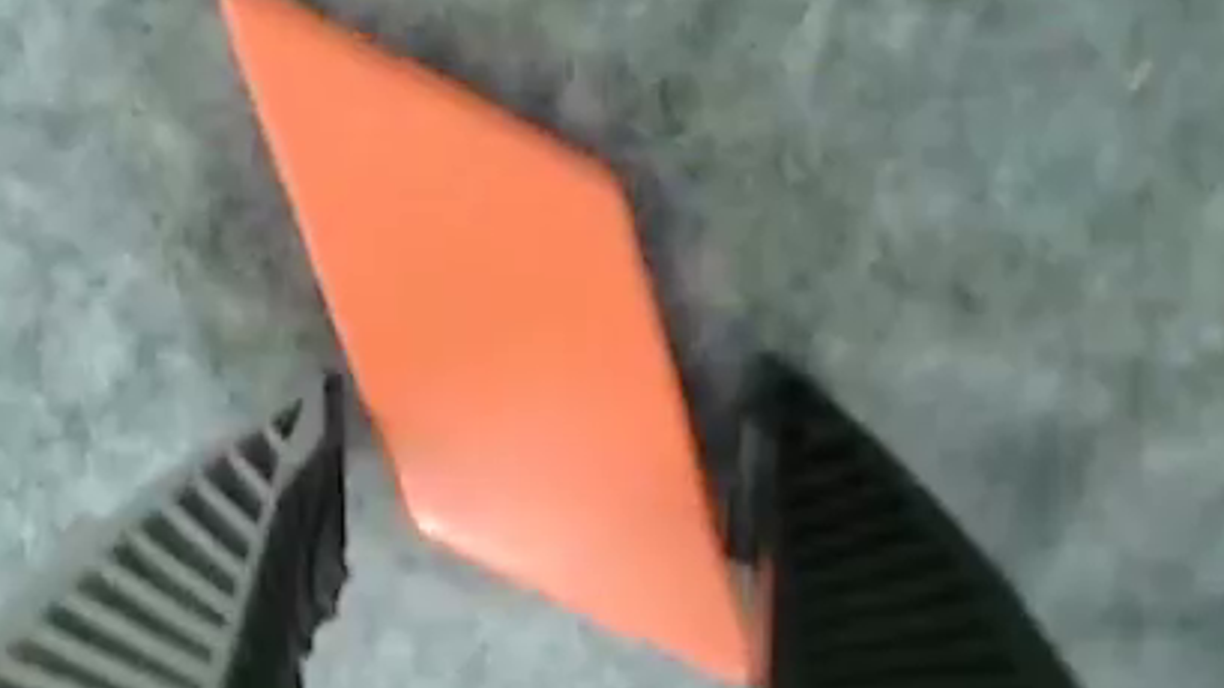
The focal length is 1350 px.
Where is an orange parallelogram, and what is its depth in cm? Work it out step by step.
Position in the image: (474, 246)
Edge pixels: (358, 378), (644, 272)
Span in pixels = √((644 − 358)² + (378 − 272)²) = 305 px
True span ≈ 2.6 cm
Depth = focal length × true span / span in pixels = 1350 × 2.6 / 305 = 11.5 cm
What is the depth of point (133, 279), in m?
0.12
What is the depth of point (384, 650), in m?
0.13
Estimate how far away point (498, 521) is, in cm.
11.8
